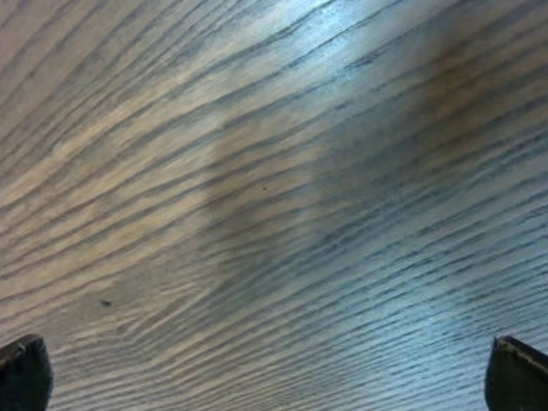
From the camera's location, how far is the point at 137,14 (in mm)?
137

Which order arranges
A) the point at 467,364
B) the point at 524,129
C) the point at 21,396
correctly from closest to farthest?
the point at 21,396, the point at 524,129, the point at 467,364

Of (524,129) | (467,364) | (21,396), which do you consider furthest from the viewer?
(467,364)

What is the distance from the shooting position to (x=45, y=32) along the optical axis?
0.483 ft

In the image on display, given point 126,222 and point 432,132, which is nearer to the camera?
point 432,132

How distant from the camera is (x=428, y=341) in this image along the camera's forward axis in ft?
0.51

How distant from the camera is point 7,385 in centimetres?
8.0

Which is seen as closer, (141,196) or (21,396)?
(21,396)

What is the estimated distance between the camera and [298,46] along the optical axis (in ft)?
0.42

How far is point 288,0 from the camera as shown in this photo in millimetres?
125

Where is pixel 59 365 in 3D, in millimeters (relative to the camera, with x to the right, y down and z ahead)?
(-99, 74, 209)

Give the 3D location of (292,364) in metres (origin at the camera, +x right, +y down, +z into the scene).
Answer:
(0.007, 0.060, 0.174)

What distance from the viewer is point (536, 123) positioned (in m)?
0.12

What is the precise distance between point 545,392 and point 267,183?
0.308ft

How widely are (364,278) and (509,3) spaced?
9.0 centimetres

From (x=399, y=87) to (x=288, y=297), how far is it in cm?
8.0

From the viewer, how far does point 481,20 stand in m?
0.12

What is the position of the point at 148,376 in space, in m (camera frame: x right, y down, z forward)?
(-0.054, 0.074, 0.196)

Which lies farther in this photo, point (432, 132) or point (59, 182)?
point (59, 182)

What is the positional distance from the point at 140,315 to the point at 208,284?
0.04 meters

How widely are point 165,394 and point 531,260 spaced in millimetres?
153

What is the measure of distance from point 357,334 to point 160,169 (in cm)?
9.0

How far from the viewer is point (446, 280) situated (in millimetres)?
145
